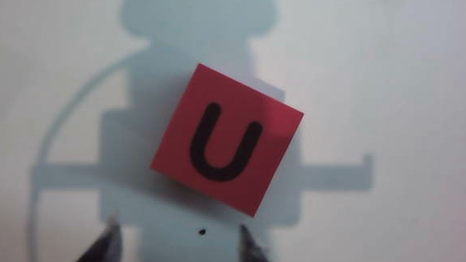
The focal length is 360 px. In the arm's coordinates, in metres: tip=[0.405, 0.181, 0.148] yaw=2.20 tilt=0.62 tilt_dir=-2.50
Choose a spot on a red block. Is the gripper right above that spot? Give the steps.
Red block: pixel (228, 135)
Spot straight below the gripper: (194, 187)
Error right in the image ≈ 0.014 m
Error up in the image ≈ 0.022 m
Image right, in the arm's axes = (cos(yaw), sin(yaw)) = (cos(2.20), sin(2.20)) = (-0.589, 0.808)
Image up, in the arm's axes = (-sin(yaw), cos(yaw)) = (-0.808, -0.589)
Move = error right · image right + error up · image up = 0.014 · (-0.589, 0.808) + 0.022 · (-0.808, -0.589) = (-0.026, -0.002) m
Target = tip + move = (0.405, 0.181) + (-0.026, -0.002) = (0.379, 0.179) m
Length of the move = √((-0.026)² + (-0.002)²) = 0.026 m
Lined up (within 0.02 m)? 0.026 ≥ 0.02, so no
